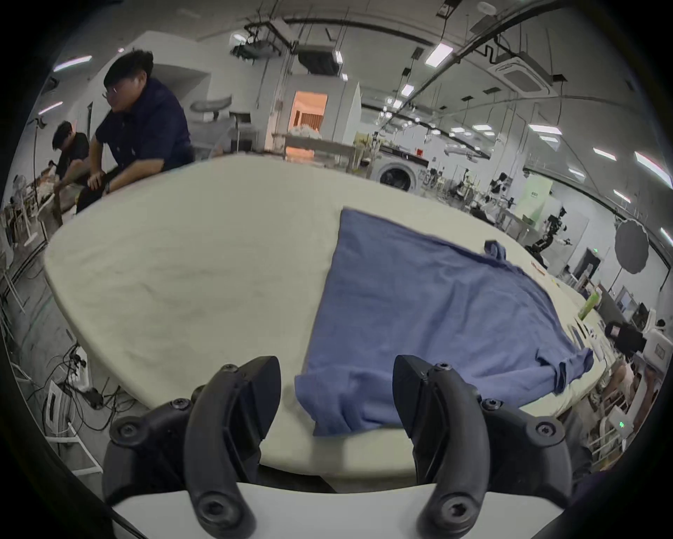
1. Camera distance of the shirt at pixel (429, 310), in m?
0.253 m.
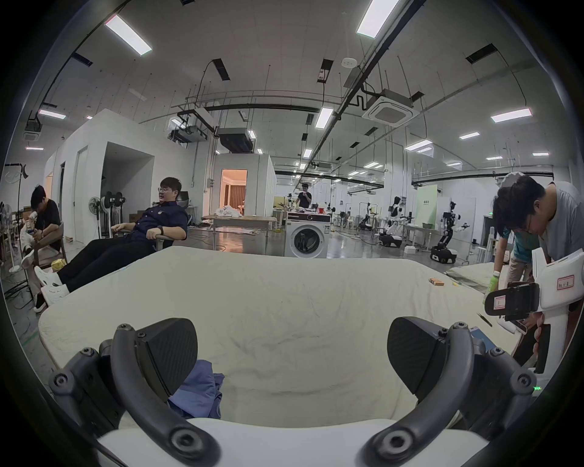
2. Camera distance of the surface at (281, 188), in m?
8.482 m.
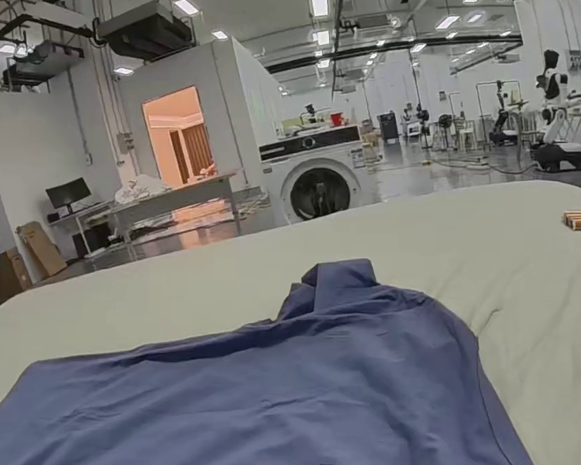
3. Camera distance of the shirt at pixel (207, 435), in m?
0.326 m.
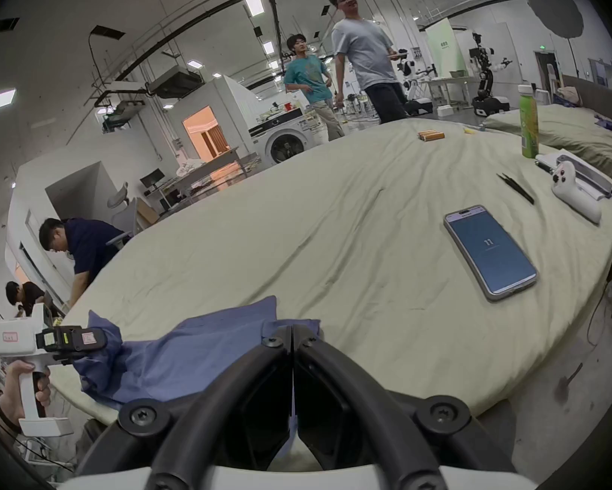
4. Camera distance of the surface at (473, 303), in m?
0.170 m.
